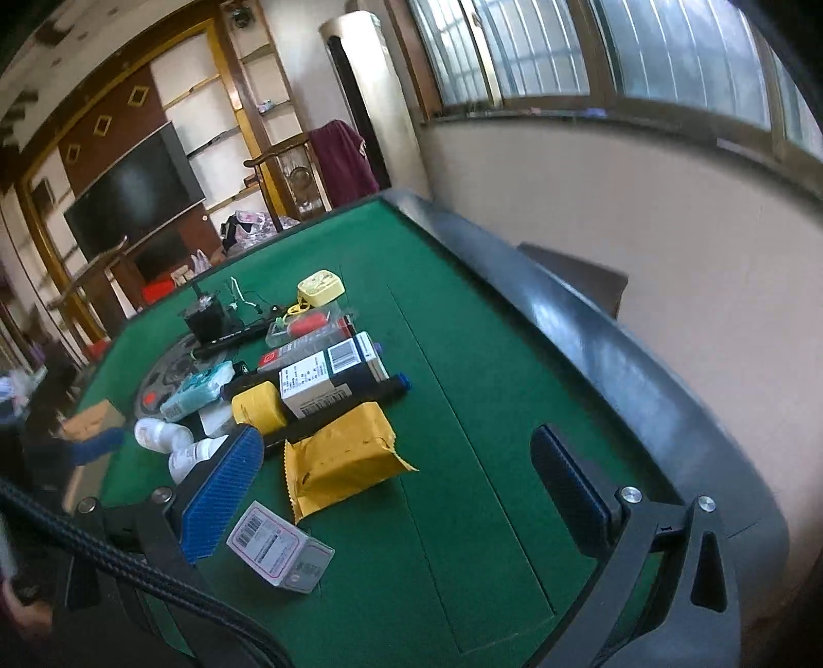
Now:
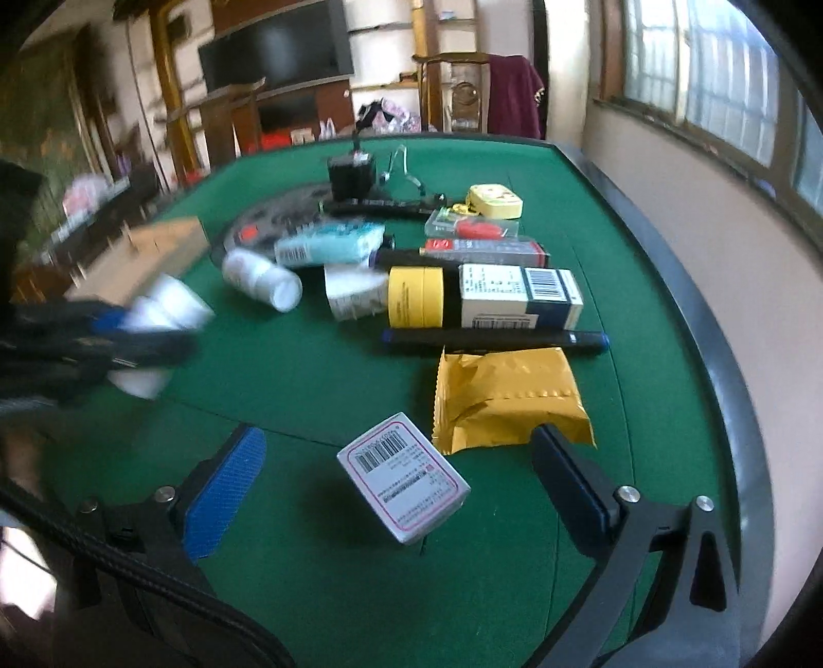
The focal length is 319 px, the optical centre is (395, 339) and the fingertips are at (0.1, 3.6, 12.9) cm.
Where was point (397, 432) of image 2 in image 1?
[255, 515]
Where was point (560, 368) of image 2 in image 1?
[364, 420]
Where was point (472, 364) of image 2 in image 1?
[306, 446]
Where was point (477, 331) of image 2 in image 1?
[307, 417]
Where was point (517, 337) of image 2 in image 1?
[337, 408]
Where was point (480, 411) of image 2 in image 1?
[307, 480]
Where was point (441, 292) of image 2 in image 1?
[269, 401]
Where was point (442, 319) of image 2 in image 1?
[281, 420]
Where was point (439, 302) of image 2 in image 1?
[271, 410]
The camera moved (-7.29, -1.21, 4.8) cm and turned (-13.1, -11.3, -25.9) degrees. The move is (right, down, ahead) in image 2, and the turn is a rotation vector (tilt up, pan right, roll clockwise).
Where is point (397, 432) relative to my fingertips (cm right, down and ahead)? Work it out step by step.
Same point in image 1: (255, 515)
Lens distortion: too large to triangulate
Estimated depth ≈ 11.9 cm
Right of the camera = (x - centre x) × depth / focal length = (397 - 395) × 11.9 / 319 = 0.1 cm
Down from the camera = (y - centre y) × depth / focal length = (432 - 339) × 11.9 / 319 = 3.5 cm
From the fingertips = (right, down, depth) - fingertips = (0.1, 3.5, 11.9) - (0.1, 3.6, 12.9) = (0.0, -0.1, -1.0) cm
Between the fingers? yes
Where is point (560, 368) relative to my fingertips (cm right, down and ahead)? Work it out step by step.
Same point in image 1: (364, 420)
Lens distortion: too large to triangulate
Estimated depth ≈ 14.3 cm
Right of the camera ≈ 8.2 cm
Down from the camera ≈ 1.4 cm
From the fingertips = (right, down, depth) - fingertips = (8.2, 1.4, 14.3) - (0.1, 3.6, 12.9) = (8.1, -2.2, 1.4) cm
Between the fingers? no
